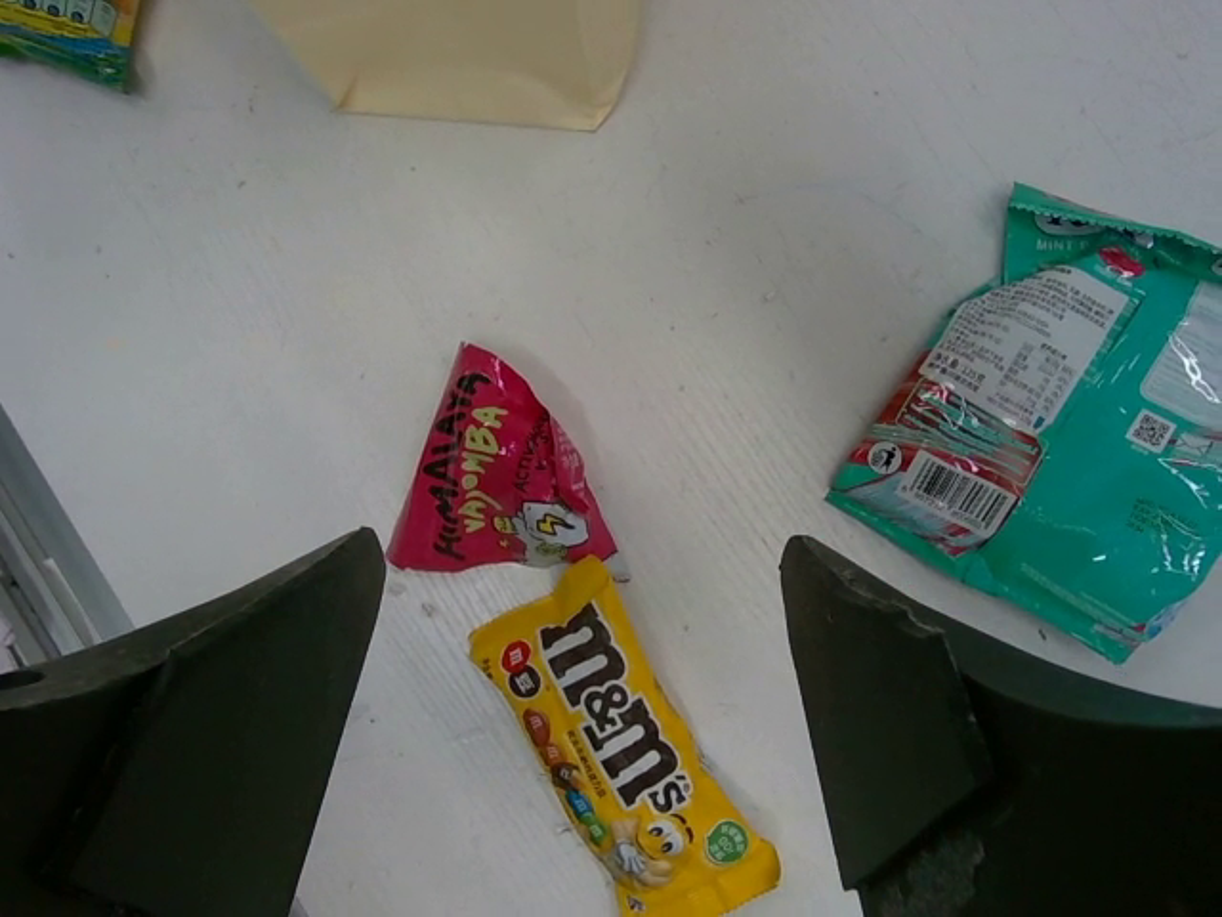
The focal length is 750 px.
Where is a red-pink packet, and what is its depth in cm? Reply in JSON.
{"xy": [495, 488], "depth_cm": 26.5}
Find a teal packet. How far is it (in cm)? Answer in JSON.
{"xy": [1072, 411], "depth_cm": 26.2}
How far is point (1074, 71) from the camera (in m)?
0.289
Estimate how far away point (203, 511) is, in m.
0.301
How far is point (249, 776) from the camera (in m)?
0.097
